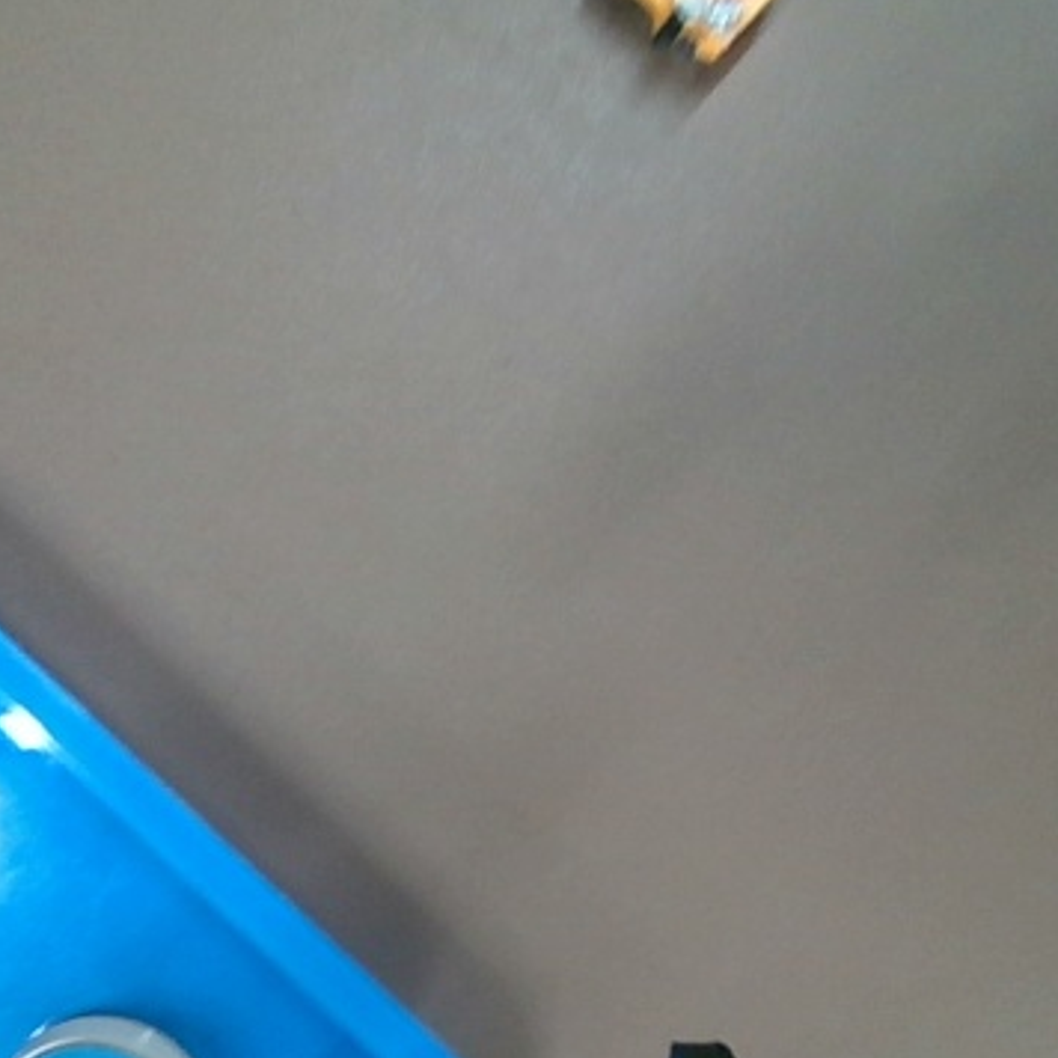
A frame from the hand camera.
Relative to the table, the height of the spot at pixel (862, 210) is 0.0 centimetres.
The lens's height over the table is 32.4 centimetres.
